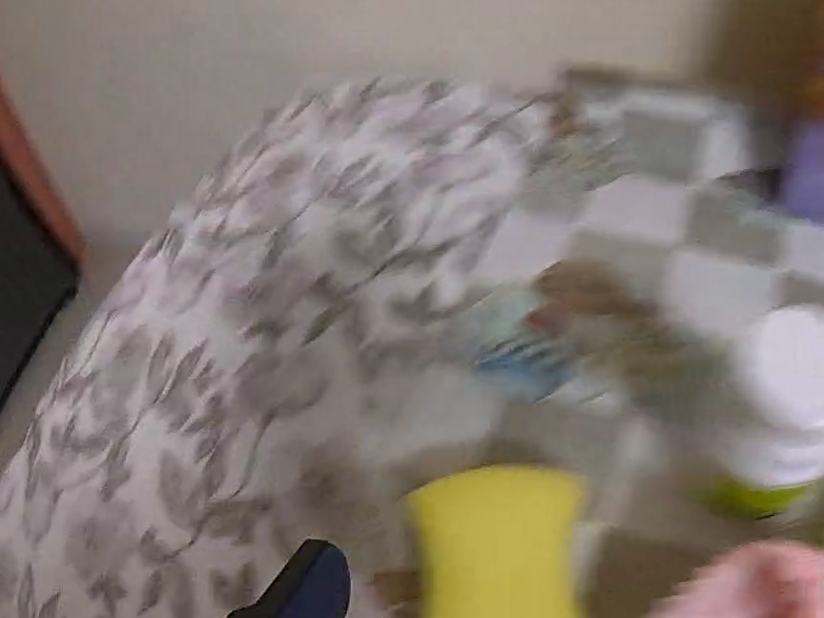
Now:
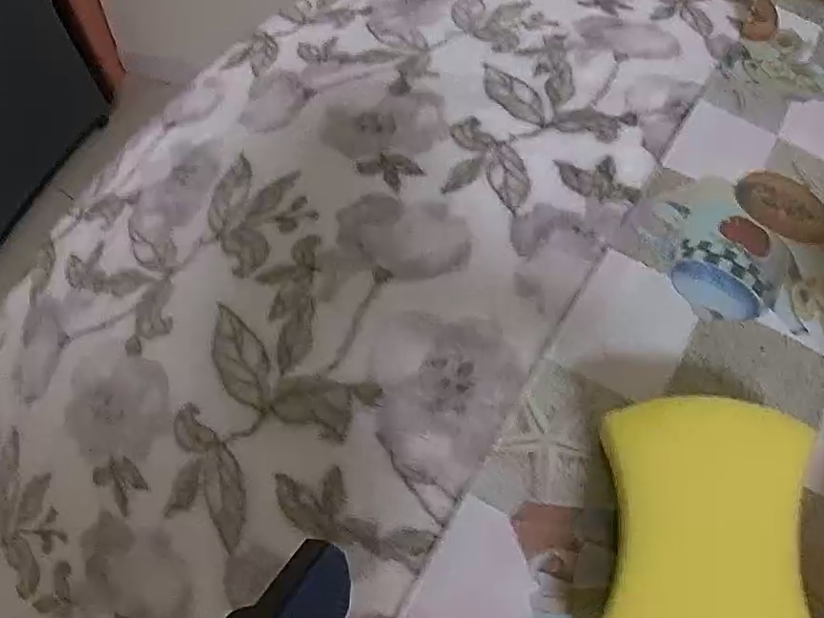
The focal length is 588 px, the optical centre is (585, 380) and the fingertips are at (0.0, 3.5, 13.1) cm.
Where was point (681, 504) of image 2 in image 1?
[465, 554]
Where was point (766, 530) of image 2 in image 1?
[540, 568]
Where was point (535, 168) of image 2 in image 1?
[372, 308]
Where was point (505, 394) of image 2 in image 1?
[357, 492]
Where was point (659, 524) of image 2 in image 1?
[455, 574]
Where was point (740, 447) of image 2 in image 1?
[514, 505]
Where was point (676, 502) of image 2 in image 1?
[460, 553]
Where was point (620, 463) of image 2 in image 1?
[419, 532]
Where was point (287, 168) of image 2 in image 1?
[197, 340]
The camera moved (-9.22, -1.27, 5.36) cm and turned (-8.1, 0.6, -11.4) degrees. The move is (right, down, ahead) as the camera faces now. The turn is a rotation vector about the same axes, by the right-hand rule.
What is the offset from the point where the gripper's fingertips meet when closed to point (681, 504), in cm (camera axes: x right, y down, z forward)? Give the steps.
Same point in image 1: (465, 554)
Lens distortion: small
With the camera's turn undone = (465, 554) rotated by (8.1, -0.6, 11.4) degrees = (439, 441)
Shift in x = 439 - 681 = -242 px
Pixels from centre = 439 - 585 = -146 px
Depth = (focal length * move right - pixels from centre * move ahead) / shift = (588 * (-9.22) - (-146) * 5.36) / (-242) = (-5421.36 - (-782.56)) / (-242) = -4638.8 / (-242) = 19.2 cm
Right of the camera ≈ 3.2 cm
Down from the camera ≈ 4.2 cm
From the fingertips = (right, down, depth) - fingertips = (3.2, 4.2, 19.2) - (0.0, 3.5, 13.1) = (3.2, 0.7, 6.1) cm
Between the fingers? no
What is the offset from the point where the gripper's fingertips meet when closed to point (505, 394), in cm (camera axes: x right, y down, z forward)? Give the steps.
Same point in image 1: (357, 492)
Lens distortion: too large to triangulate
Estimated depth ≈ 22.6 cm
Right of the camera = (x - centre x) * depth / focal length = (505 - 585) * 22.6 / 588 = -3.1 cm
Down from the camera = (y - centre y) * depth / focal length = (394 - 380) * 22.6 / 588 = 0.5 cm
From the fingertips = (right, down, depth) - fingertips = (-3.1, 0.5, 22.6) - (0.0, 3.5, 13.1) = (-3.1, -3.0, 9.5) cm
Between the fingers? no
